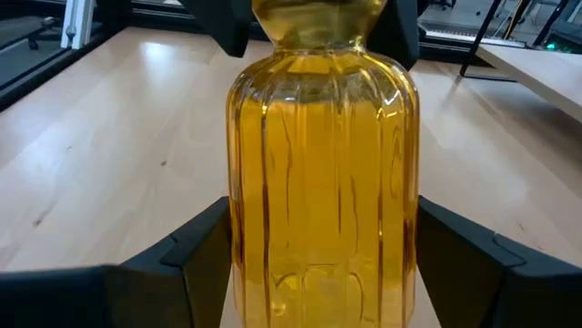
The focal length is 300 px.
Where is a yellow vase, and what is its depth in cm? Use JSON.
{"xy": [322, 105], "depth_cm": 7.6}
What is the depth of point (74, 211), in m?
0.171
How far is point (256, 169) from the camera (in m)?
0.080
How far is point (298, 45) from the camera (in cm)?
8.2
